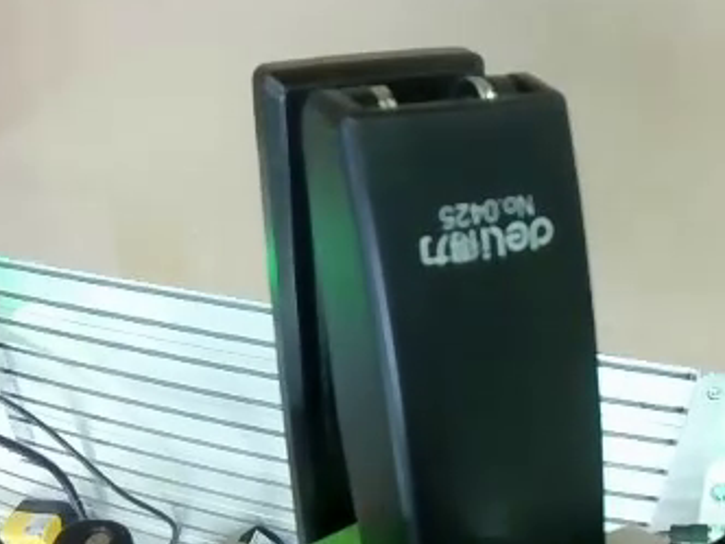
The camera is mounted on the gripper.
Query: What's the distance to the spot at (490, 57) from the camera position?
(A) 6.2 centimetres (B) 2.9 centimetres (C) 13.3 centimetres (D) 28.5 centimetres
Result: (D) 28.5 centimetres
Query: Say which is more distant from the camera: the spot at (542, 505) or the spot at (145, 197).
(A) the spot at (542, 505) (B) the spot at (145, 197)
Result: (B) the spot at (145, 197)
Query: I need to know which is nearer the camera, the black stapler at (448, 389) or the spot at (171, 276).
(A) the spot at (171, 276) (B) the black stapler at (448, 389)
Result: (B) the black stapler at (448, 389)
Query: Distance from camera: which is greater, the spot at (407, 350) or the spot at (114, 171)?
(A) the spot at (114, 171) (B) the spot at (407, 350)
Result: (A) the spot at (114, 171)
